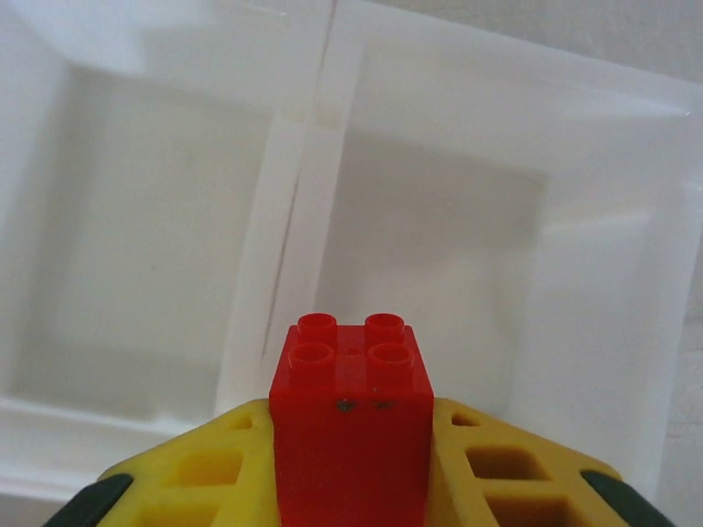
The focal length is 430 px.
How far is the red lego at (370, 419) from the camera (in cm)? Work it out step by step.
Actual size ≈ 2.9 cm
Endpoints: (272, 419), (431, 419)
Apparent size = 431 − 272 = 159 px
Distance = focal length × actual size / apparent size = 430 × 2.9 / 159 = 7.8 cm
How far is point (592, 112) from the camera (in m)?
0.139
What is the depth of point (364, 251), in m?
0.197
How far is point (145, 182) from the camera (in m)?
0.191
